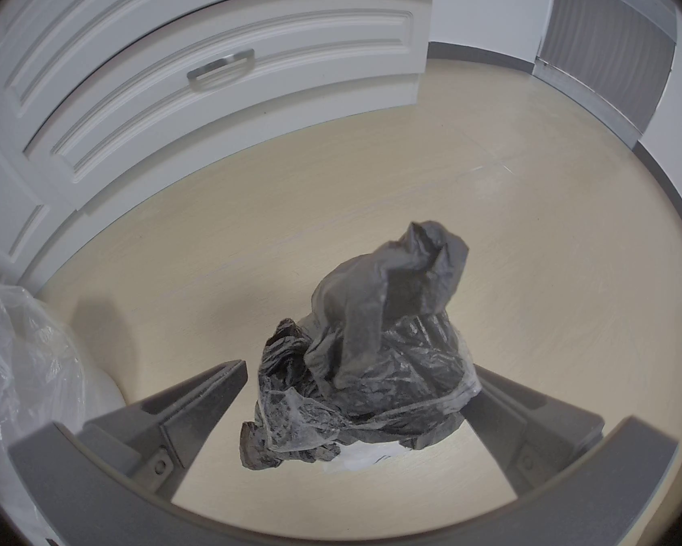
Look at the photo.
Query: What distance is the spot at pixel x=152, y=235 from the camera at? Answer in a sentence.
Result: The spot at pixel x=152, y=235 sits about 275 millimetres away.
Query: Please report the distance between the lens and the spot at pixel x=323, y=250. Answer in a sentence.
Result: The depth is 238 millimetres.
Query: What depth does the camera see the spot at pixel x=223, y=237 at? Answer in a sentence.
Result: It's 258 millimetres away.
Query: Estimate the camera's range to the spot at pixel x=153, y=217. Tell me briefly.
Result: Estimated at 294 millimetres.
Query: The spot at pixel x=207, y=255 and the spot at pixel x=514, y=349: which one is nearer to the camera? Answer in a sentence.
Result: That would be the spot at pixel x=514, y=349.
